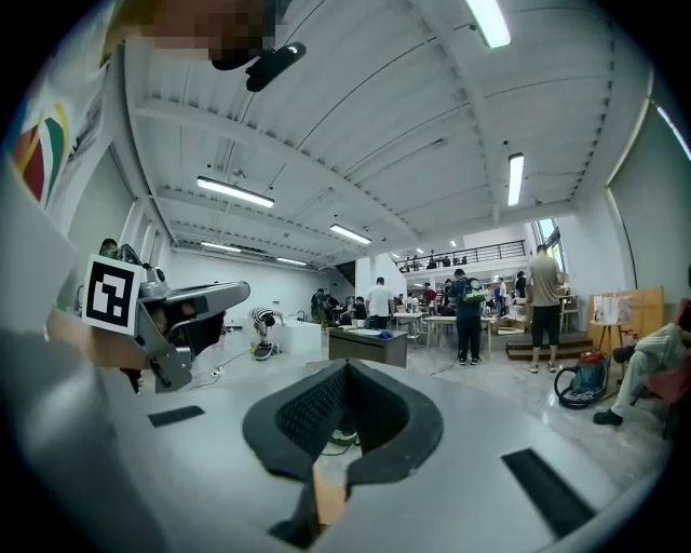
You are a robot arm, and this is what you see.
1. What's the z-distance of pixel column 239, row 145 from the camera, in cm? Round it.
The camera is 143 centimeters from pixel column 239, row 145.
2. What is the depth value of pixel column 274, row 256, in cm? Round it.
Somewhere near 527 centimeters.
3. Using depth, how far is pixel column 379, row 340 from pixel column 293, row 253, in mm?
It's about 4821 millimeters.
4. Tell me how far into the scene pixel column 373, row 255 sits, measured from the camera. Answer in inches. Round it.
Looks like 197 inches.
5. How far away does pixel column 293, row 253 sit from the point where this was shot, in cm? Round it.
Depth: 545 centimeters.
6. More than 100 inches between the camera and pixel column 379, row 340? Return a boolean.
false
